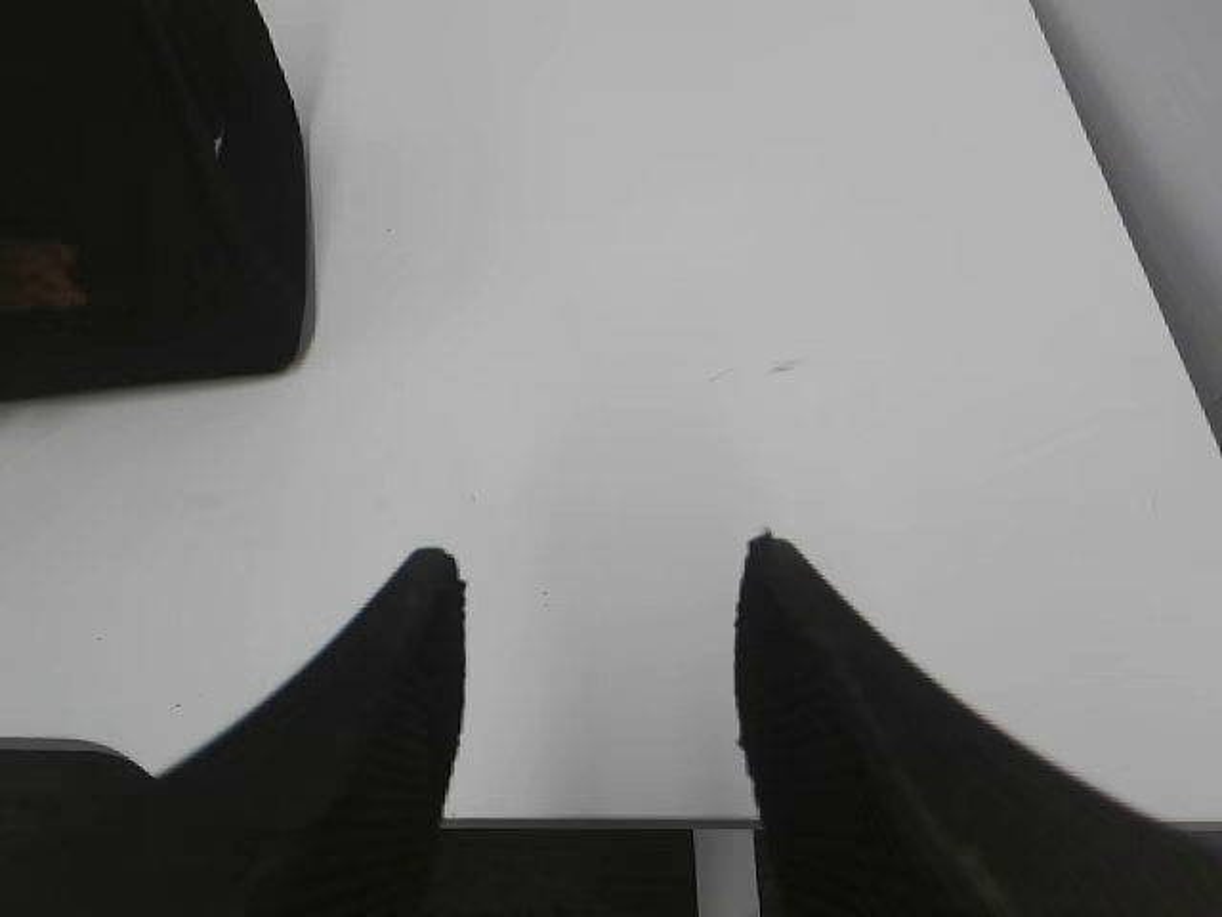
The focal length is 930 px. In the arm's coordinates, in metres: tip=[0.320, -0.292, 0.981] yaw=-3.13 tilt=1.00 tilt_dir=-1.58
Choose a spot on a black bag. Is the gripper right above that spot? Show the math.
Black bag: pixel (155, 214)
Where the gripper would land: (579, 870)
Offset right in the image ~ -0.145 m
Offset up in the image ~ 0.194 m
Image right, in the arm's axes = (cos(yaw), sin(yaw)) = (cos(-3.13), sin(-3.13)) = (-1.000, -0.012)
Image up, in the arm's axes = (-sin(yaw), cos(yaw)) = (0.012, -1.000)
Move = offset right * image right + offset up * image up = -0.145 * (-1.000, -0.012) + 0.194 * (0.012, -1.000) = (0.147, -0.192) m
Goal = tip + move = (0.320, -0.292) + (0.147, -0.192) = (0.467, -0.484) m
Distance to move = sqrt(0.147**2 + (-0.192)**2) = 0.242 m
Lined up (within 0.02 m)? 0.242 >= 0.02, so no
